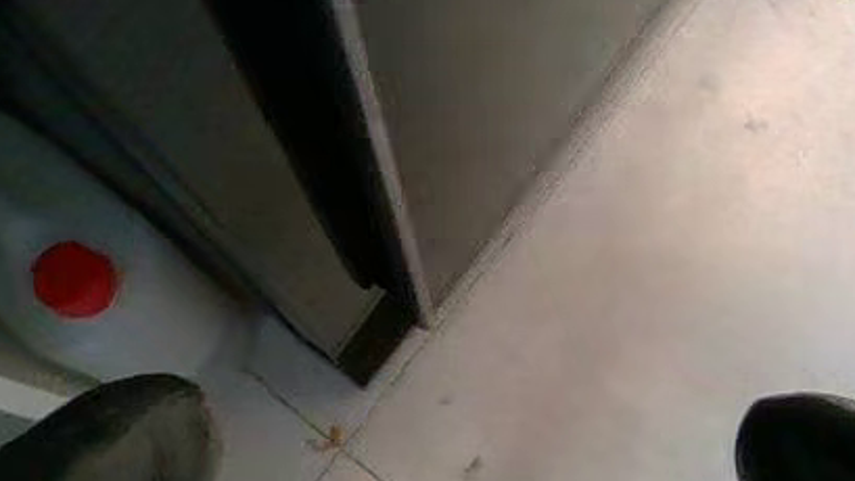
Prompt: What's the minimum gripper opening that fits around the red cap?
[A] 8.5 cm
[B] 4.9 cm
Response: [B] 4.9 cm

